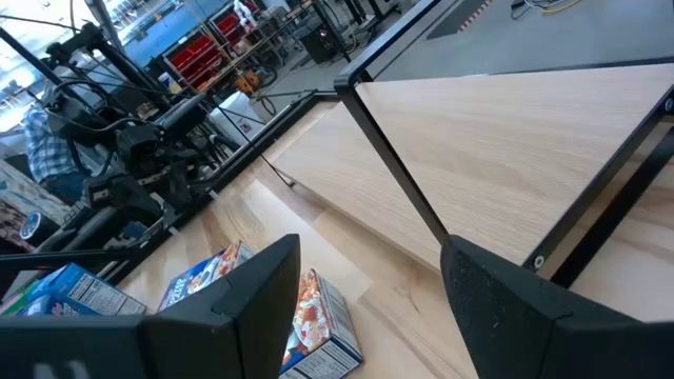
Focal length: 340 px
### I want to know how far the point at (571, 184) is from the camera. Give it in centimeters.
19.0 centimeters

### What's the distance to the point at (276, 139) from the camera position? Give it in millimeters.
776 millimeters

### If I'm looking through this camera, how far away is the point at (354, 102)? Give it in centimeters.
10.8 centimeters

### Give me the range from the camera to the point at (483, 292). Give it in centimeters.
8.0 centimeters

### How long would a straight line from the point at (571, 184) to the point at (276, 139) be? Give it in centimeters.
65.8 centimeters

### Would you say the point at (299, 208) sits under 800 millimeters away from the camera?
Yes

